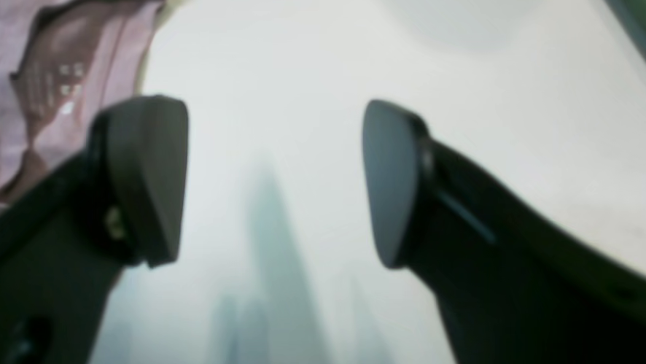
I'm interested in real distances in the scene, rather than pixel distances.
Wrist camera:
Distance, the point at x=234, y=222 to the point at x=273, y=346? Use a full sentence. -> Between the point at x=234, y=222 and the point at x=273, y=346, the distance is 5.7 cm.
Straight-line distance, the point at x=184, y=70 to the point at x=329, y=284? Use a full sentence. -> The distance separating the point at x=184, y=70 and the point at x=329, y=284 is roughly 13.2 cm.
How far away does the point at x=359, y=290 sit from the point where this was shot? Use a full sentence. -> The camera sees the point at x=359, y=290 at a depth of 17.9 cm.
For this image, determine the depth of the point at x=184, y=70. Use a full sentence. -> The depth at the point at x=184, y=70 is 20.4 cm.
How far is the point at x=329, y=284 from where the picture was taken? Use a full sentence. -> The camera sees the point at x=329, y=284 at a depth of 18.0 cm.
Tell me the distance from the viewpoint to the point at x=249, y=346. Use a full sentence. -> Measured from the camera, the point at x=249, y=346 is 17.9 cm away.
